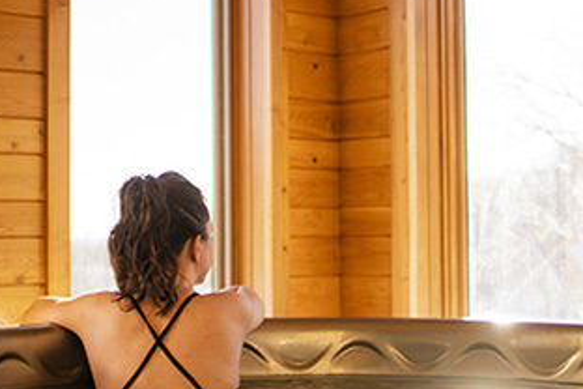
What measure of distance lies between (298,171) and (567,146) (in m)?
0.79

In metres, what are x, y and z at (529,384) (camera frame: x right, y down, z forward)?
(0.46, 0.37, 2.24)

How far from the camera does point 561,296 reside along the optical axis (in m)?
3.14

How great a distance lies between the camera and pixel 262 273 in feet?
11.0

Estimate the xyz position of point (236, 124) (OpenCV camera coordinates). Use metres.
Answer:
(-0.17, -0.22, 3.44)

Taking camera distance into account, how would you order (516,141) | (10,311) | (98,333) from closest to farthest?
(98,333), (10,311), (516,141)

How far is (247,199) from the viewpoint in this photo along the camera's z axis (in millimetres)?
3397

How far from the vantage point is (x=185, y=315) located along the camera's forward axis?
209 cm

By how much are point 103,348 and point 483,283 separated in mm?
1522

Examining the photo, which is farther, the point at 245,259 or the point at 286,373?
the point at 245,259

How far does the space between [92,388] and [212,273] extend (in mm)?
1262

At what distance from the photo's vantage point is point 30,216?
2.77 m

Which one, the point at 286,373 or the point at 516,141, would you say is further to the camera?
the point at 516,141

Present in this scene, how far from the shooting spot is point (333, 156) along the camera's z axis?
354 centimetres

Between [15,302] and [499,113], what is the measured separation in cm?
151

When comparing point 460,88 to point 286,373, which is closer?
point 286,373

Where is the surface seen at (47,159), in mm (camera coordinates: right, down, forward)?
(-621, -89, 2792)

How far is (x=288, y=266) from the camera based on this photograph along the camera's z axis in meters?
3.38

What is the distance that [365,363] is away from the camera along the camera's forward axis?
7.75ft

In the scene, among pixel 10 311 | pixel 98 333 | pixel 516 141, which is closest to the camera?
pixel 98 333

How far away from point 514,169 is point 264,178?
72 centimetres

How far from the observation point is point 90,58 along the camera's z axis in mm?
3087

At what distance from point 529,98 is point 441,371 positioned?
3.91 feet
